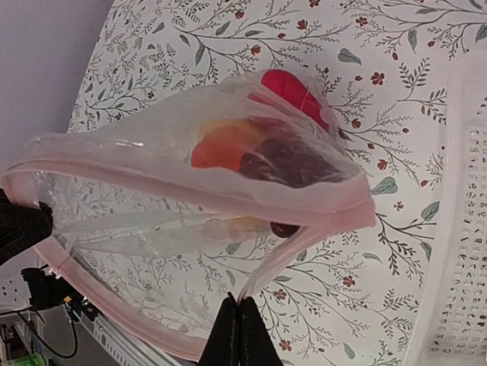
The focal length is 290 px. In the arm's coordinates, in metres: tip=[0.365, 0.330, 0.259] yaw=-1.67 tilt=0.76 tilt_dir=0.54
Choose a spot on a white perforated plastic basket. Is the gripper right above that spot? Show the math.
White perforated plastic basket: at (466, 282)
Where the gripper would land: (345, 229)
Offset right in the picture ≈ 0.144 m
Offset up in the picture ≈ -0.068 m
Picture right, in the arm's axes = (cos(yaw), sin(yaw)) = (cos(-1.67), sin(-1.67)) = (-0.099, -0.995)
Picture up, in the arm's axes = (-sin(yaw), cos(yaw)) = (0.995, -0.099)
Move = offset right × picture right + offset up × picture up = 0.144 × (-0.099, -0.995) + (-0.068) × (0.995, -0.099) = (-0.082, -0.137) m
New position = tip + move = (0.365, 0.330) + (-0.082, -0.137) = (0.283, 0.193) m
Distance to move = √((-0.082)² + (-0.137)²) = 0.160 m
Lined up (within 0.02 m)? 0.160 ≥ 0.02, so no
